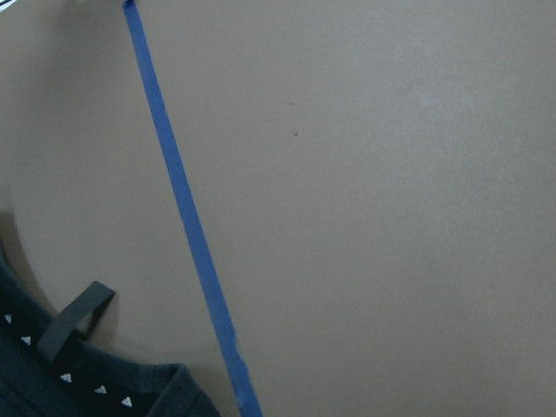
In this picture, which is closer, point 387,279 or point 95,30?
point 387,279

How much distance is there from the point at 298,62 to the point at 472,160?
0.120 metres

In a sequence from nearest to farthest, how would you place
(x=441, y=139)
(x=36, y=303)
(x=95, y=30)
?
(x=441, y=139)
(x=36, y=303)
(x=95, y=30)

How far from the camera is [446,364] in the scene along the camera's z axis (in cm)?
21.6

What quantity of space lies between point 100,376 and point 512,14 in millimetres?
297

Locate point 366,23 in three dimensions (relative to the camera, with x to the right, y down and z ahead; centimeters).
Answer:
(5.4, -11.2, 29.8)

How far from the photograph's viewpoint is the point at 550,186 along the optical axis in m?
0.235

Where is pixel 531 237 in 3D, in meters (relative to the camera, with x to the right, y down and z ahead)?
(0.118, 0.013, 0.228)

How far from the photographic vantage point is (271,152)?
0.922 feet

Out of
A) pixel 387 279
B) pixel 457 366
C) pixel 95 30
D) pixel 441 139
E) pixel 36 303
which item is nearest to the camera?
pixel 457 366

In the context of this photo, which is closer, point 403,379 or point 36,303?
point 403,379

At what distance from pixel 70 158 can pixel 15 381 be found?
14.0cm

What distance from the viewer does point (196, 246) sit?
0.270 meters

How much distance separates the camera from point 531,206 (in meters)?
0.233

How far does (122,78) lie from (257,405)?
0.229 meters

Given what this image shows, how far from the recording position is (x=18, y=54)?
0.368 m

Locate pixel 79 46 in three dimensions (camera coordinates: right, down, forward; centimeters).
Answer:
(-14.3, -11.6, 35.4)

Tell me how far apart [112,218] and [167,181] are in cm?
4.0

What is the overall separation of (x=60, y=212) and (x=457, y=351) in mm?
240

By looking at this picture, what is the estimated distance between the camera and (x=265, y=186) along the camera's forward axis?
0.899 feet

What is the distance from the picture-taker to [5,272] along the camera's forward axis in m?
0.287

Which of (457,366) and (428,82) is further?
(428,82)

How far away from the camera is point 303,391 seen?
0.743 ft
